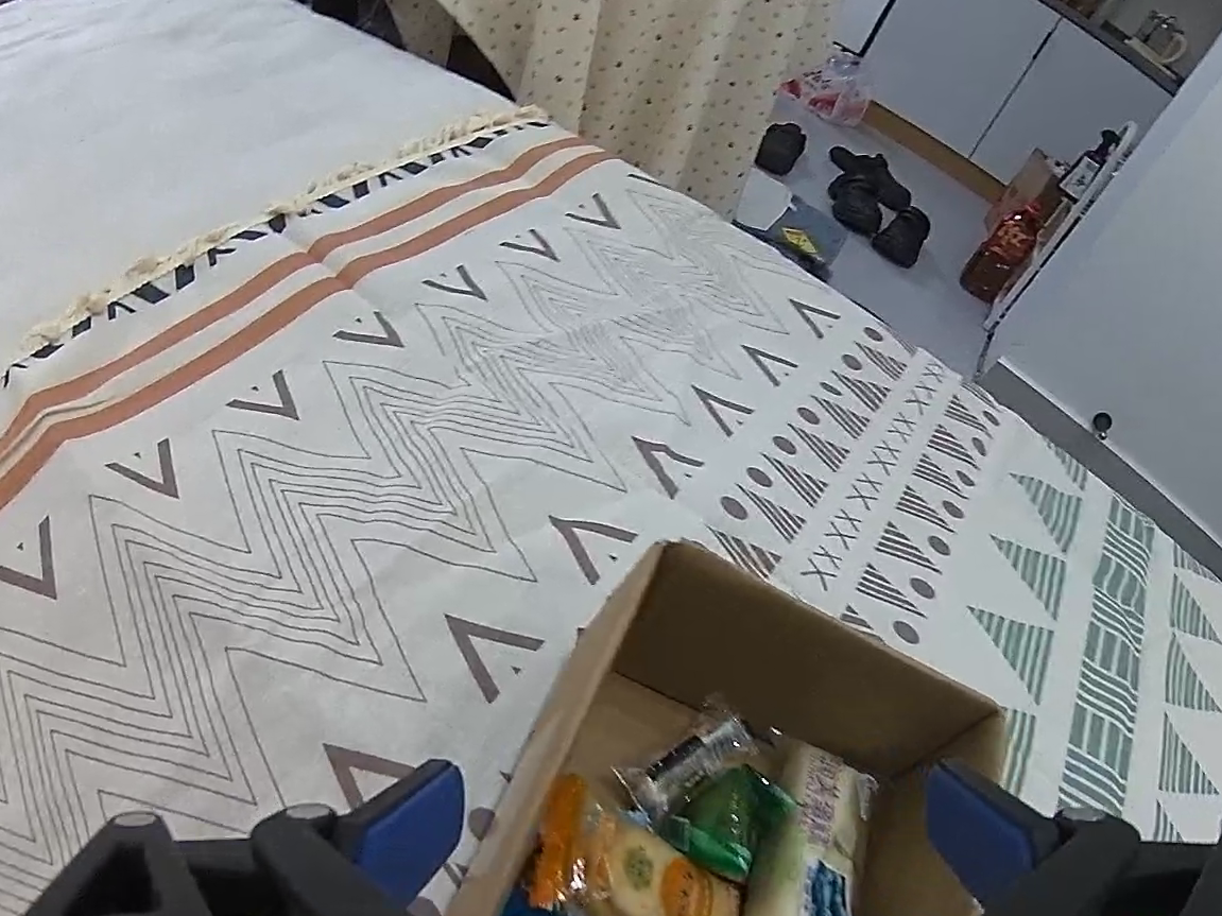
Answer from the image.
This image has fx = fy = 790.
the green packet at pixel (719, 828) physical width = 31 millimetres
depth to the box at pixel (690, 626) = 300 millimetres
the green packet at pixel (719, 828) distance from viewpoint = 274 millimetres
